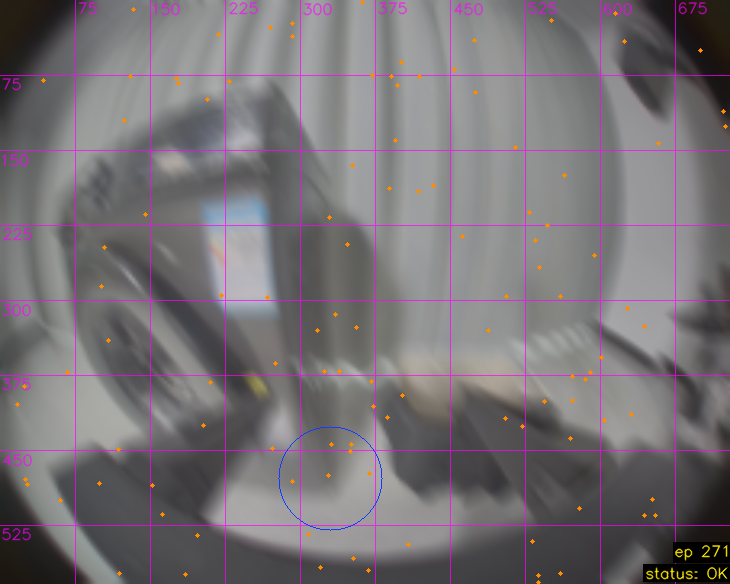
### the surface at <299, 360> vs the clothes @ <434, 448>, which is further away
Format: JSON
{"value": "clothes @ <434, 448>"}

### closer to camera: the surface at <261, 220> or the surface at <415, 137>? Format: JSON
{"value": "surface at <261, 220>"}

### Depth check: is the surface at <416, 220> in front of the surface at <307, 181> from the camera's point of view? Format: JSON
{"value": false}

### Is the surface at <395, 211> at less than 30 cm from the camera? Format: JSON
{"value": false}

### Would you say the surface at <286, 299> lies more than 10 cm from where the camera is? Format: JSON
{"value": true}

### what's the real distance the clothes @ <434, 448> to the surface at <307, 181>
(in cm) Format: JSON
{"value_cm": 51.6}

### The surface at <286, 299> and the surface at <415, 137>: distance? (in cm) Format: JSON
{"value_cm": 78.1}

